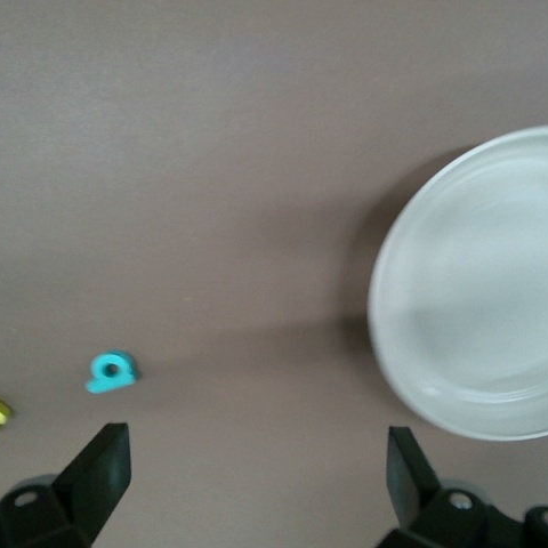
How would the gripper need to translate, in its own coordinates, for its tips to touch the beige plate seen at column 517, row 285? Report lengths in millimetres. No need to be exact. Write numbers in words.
One hundred fifty-eight millimetres to the right / thirty-nine millimetres up / one hundred twenty-four millimetres forward.
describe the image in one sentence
Two black gripper fingers reach in from the bottom over a grayish-brown surface, with a white dish on the right, a small turquoise piece with a hole in it on the left, and a bit of something yellow at the left edge.
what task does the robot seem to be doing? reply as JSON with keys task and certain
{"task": "possibly picking up the small turquoise piece, maybe to put it in the white dish", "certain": false}
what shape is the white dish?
It looks round, though part of it is cut off by the frame.
